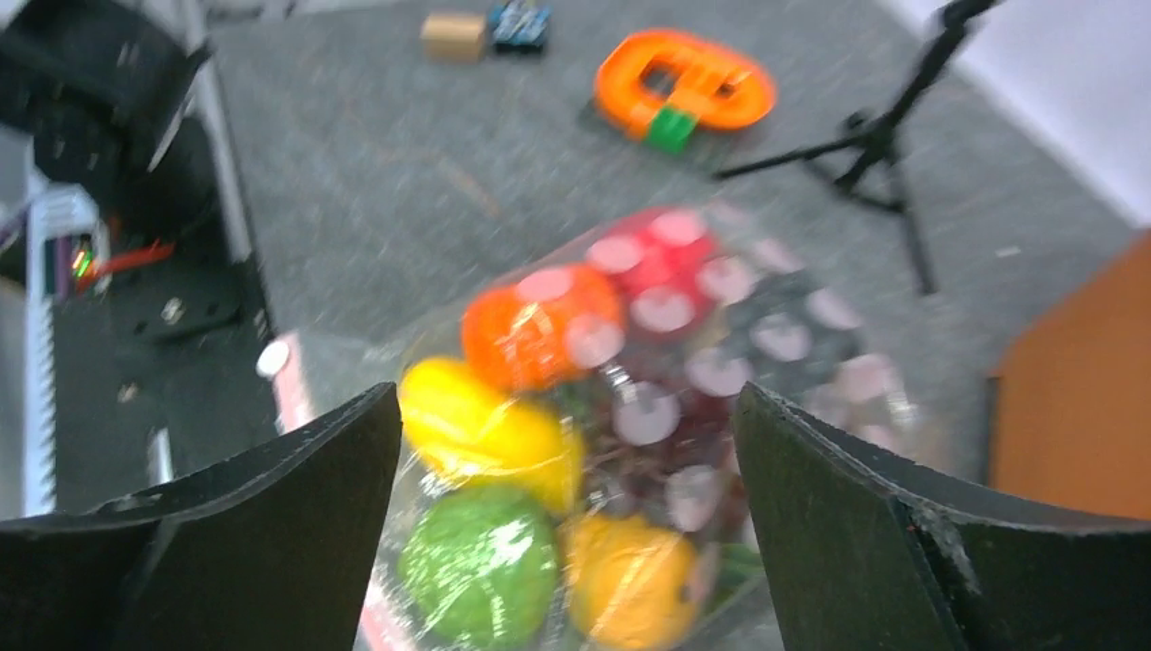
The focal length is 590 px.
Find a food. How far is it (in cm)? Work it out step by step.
Pixel: (481, 555)
Edge pixels: (415, 530), (552, 599)
Size in pixels = √((552 − 415)² + (599 − 530)²) = 153 px
Actual size ≈ 6.6 cm
Distance from the camera = focal length × actual size / size in pixels = 590 × 6.6 / 153 = 25.5 cm
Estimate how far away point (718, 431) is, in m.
0.244
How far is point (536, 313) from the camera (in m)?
0.269
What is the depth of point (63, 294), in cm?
36.6
